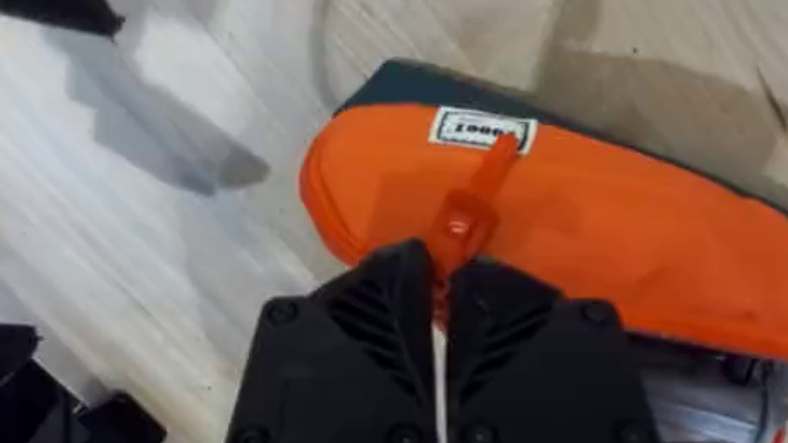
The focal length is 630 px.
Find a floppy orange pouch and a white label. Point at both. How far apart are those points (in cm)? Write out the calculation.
Floppy orange pouch: at (642, 236), depth ≈ 21.2 cm
White label: at (467, 127), depth ≈ 23.1 cm
Offset in the image plane ≈ 7.0 cm
Depth offset = 23.1 − 21.2 = 1.9 cm
Total distance = √(offset in the image plane² + depth offset²) = √(7.0² + 1.9²) = 7.3 cm
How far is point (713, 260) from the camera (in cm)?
20.7
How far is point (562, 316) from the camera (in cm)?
13.8
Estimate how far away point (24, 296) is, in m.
0.386
